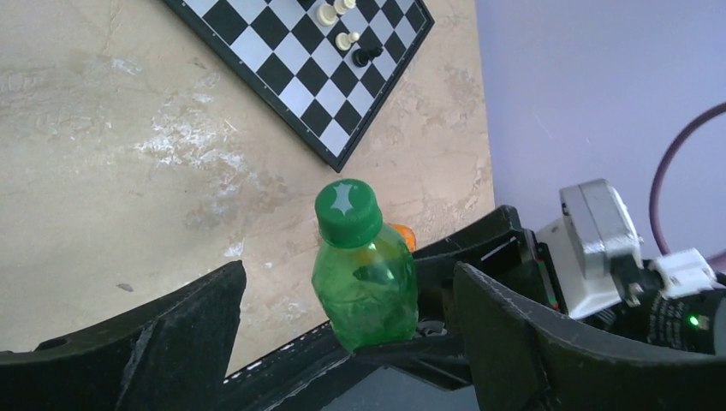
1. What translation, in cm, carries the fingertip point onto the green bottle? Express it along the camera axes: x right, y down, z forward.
(0.6, 0.9, 4.8)
